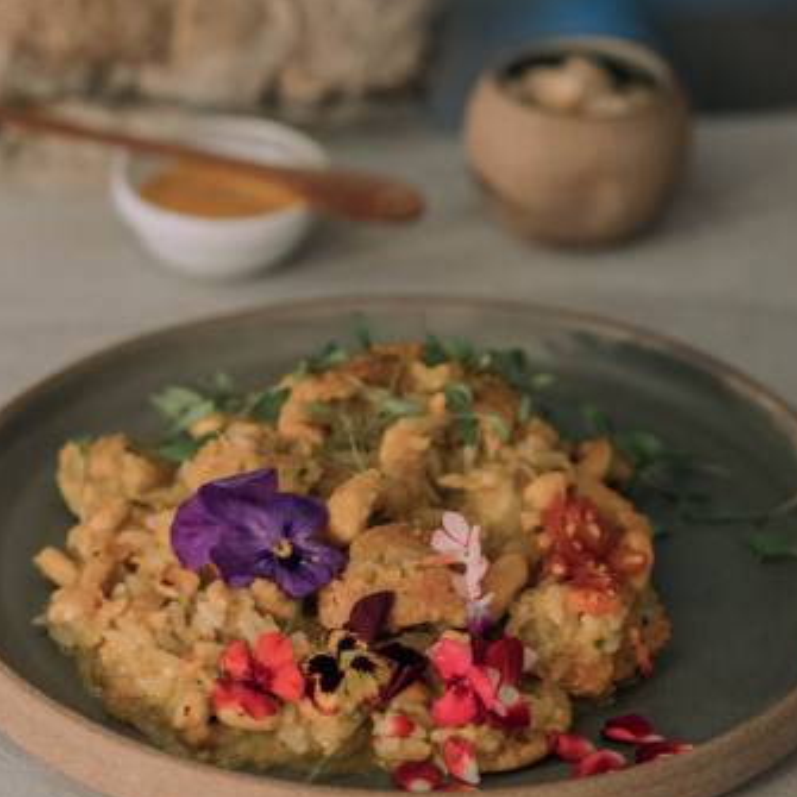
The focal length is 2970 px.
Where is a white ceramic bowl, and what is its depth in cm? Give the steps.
Position in the image: (220, 231)
Edges: (134, 231), (324, 162)
Apparent size = sqrt((324 - 134)**2 + (231 - 162)**2) = 202 px
True size ~ 6.9 cm
Distance from the camera = focal length * true size / apparent size = 2970 * 6.9 / 202 = 101.5 cm
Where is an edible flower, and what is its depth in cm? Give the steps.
Position in the image: (255, 534)
Edges: (177, 512), (346, 557)
Apparent size = sqrt((346 - 177)**2 + (557 - 512)**2) = 175 px
True size ~ 4.8 cm
Distance from the camera = focal length * true size / apparent size = 2970 * 4.8 / 175 = 81.5 cm
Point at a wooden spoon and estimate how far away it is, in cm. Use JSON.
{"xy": [303, 182], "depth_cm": 103.5}
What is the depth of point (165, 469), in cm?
87.4
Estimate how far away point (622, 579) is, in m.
0.830
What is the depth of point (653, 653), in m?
0.832
